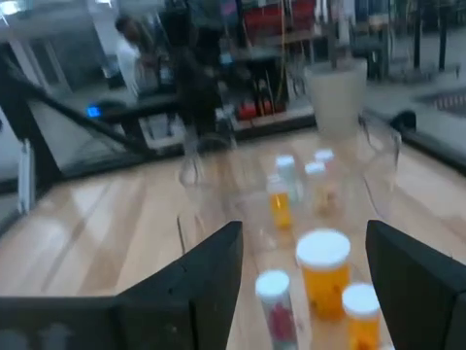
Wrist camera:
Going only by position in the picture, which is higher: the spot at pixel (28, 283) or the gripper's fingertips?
the gripper's fingertips
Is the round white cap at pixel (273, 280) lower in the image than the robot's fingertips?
yes
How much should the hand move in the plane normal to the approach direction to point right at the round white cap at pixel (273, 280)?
left: 0.6 centimetres, down: 11.1 centimetres
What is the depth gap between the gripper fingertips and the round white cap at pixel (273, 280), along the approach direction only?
around 11.2 centimetres
